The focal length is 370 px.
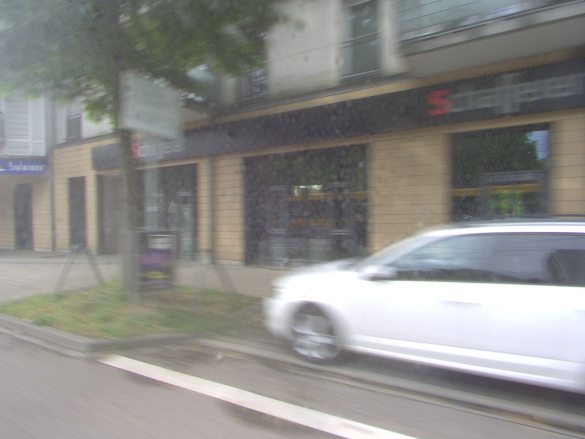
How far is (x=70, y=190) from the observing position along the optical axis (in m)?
14.7

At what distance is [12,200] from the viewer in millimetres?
16917

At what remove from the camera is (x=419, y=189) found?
26.5ft

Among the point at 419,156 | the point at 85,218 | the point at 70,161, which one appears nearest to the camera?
the point at 419,156

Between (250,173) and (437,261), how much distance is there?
22.7ft

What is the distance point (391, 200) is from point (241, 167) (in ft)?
14.0

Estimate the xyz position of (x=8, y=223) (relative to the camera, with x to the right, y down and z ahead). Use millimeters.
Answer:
(-13713, 192, 17085)

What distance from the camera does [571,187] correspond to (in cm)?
685

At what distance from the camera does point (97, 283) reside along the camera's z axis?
7.84m

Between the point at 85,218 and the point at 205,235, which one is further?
the point at 85,218

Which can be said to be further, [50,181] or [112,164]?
[50,181]

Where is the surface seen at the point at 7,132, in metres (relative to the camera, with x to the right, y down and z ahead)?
(-11.53, -3.41, 14.37)

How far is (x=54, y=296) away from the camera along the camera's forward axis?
5883 millimetres

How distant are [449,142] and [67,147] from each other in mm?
14142

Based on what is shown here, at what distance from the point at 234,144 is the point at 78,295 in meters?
5.54

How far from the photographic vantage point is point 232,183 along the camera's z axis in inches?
413

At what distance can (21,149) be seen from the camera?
14541mm

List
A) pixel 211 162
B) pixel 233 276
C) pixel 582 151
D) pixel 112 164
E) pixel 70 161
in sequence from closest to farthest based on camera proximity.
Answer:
pixel 582 151, pixel 233 276, pixel 211 162, pixel 112 164, pixel 70 161

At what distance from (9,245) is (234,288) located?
52.8ft

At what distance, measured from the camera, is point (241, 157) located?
10.3m

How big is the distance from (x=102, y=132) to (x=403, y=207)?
6.14m

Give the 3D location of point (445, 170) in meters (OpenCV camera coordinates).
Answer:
(3.18, -0.97, 7.84)

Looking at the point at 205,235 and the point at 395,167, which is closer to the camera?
the point at 395,167
